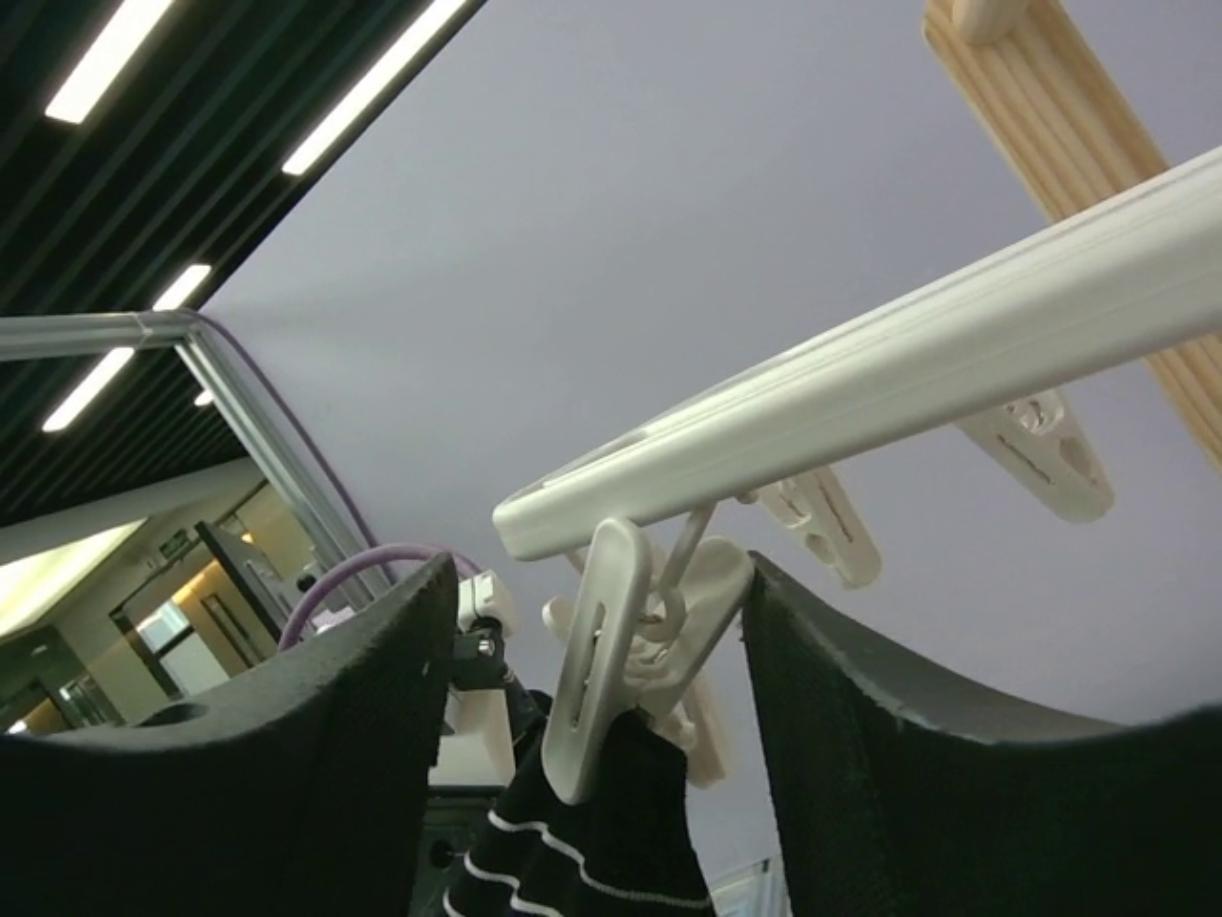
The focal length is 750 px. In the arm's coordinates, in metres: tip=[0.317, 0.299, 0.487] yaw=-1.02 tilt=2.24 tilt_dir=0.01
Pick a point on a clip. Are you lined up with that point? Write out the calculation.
Clip: pixel (808, 501)
Where the gripper would land if lowered straight down: (597, 564)
Offset right in the picture ≈ 0.051 m
Offset up in the picture ≈ 0.046 m
Picture right, in the arm's axes = (cos(yaw), sin(yaw)) = (cos(-1.02), sin(-1.02)) = (0.523, -0.852)
Picture up, in the arm's axes = (-sin(yaw), cos(yaw)) = (0.852, 0.523)
Move = offset right * picture right + offset up * picture up = 0.051 * (0.523, -0.852) + 0.046 * (0.852, 0.523) = (0.066, -0.019) m
Target = tip + move = (0.317, 0.299) + (0.066, -0.019) = (0.383, 0.280) m
Distance to move = sqrt(0.066^2 + (-0.019)^2) = 0.069 m
Lined up (within 0.02 m)? 0.069 >= 0.02, so no
